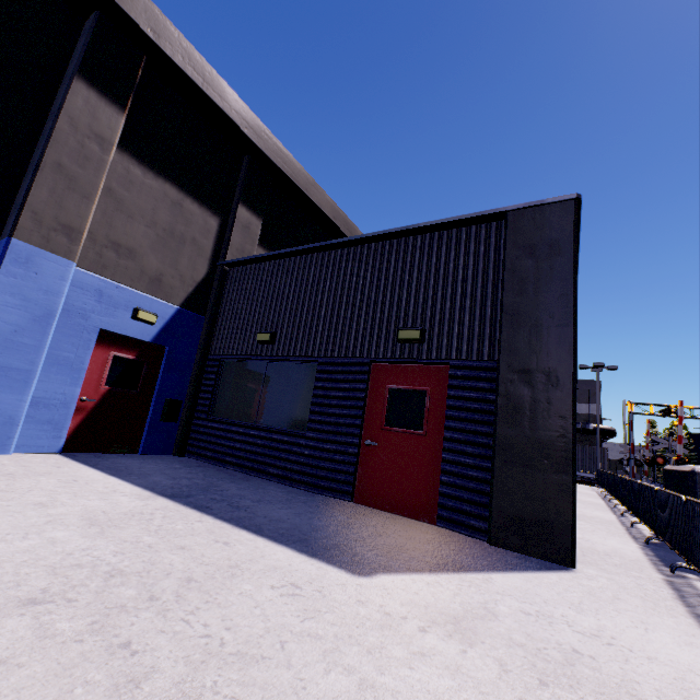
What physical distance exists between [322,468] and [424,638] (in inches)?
169

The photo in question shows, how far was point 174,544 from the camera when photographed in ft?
10.5

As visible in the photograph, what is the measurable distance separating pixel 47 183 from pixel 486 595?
895cm

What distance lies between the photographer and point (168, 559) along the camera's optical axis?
2883 mm

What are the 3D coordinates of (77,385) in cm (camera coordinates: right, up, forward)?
(-532, -69, 683)

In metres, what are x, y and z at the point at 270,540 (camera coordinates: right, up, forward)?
(-0.83, -1.99, 3.66)

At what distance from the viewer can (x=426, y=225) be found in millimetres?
6371

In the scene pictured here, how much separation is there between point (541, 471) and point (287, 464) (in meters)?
4.46

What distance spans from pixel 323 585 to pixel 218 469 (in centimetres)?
530

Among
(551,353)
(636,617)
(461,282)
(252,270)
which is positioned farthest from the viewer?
(252,270)

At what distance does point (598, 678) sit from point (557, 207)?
5470 mm

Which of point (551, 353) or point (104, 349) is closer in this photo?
point (551, 353)

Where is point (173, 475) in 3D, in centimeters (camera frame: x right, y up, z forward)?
(-313, -222, 620)

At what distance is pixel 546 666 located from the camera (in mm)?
2176

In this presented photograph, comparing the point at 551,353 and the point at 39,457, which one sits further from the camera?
the point at 39,457

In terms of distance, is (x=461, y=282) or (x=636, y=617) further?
(x=461, y=282)

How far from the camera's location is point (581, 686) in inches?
80.1

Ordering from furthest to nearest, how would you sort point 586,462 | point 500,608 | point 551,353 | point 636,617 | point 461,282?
point 586,462 → point 461,282 → point 551,353 → point 636,617 → point 500,608

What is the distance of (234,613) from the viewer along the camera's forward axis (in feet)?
7.41

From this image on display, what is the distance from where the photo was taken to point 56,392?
6.55 m

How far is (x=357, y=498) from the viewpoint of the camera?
19.9 feet

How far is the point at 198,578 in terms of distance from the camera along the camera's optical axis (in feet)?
8.68

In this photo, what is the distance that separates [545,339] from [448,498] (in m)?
2.69
